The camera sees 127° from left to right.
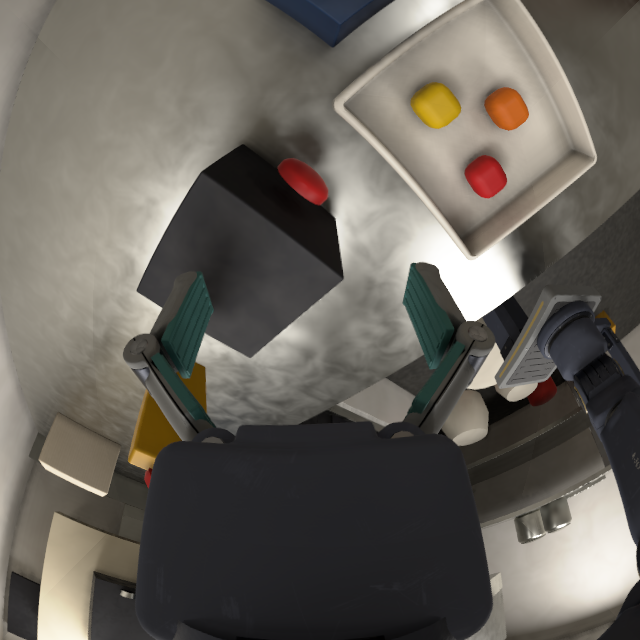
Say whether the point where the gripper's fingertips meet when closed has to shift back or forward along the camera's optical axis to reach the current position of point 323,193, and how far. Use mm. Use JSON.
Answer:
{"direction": "forward", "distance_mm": 92}

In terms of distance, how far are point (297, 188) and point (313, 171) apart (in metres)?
0.027

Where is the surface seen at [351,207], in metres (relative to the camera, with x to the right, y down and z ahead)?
(0.037, -0.132, 0.321)

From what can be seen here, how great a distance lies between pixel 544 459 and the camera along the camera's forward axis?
7.238ft

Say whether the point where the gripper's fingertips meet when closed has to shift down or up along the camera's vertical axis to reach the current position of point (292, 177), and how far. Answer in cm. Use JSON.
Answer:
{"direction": "up", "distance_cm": 9.7}

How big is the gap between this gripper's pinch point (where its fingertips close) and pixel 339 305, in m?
0.290

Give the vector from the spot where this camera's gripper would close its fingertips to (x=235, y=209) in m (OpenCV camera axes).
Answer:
(-0.054, -0.063, 0.056)

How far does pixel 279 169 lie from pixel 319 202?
4.5 centimetres

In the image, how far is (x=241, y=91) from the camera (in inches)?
8.83

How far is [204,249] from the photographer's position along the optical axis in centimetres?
21.2

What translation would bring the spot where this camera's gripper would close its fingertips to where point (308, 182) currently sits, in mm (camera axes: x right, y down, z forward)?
(-3, -93, 78)

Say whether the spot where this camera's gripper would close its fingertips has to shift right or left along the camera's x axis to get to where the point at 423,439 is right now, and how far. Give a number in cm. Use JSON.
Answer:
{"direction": "right", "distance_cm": 2.9}

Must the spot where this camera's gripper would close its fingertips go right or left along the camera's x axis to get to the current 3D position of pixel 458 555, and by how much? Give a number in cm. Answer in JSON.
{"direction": "right", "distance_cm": 3.1}

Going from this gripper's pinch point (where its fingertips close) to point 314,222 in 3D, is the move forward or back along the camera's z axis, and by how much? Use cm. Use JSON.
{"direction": "forward", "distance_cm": 12.9}

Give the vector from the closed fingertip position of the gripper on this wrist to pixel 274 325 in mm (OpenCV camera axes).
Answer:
(-36, 22, 134)

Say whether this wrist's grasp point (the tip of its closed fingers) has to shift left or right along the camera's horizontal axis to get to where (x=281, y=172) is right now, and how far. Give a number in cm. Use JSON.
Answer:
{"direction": "left", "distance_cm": 2.5}

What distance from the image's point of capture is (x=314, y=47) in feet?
0.638

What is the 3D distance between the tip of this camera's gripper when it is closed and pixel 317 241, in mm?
116

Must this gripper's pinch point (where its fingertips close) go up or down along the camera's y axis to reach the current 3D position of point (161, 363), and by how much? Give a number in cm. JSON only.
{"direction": "down", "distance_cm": 3.1}
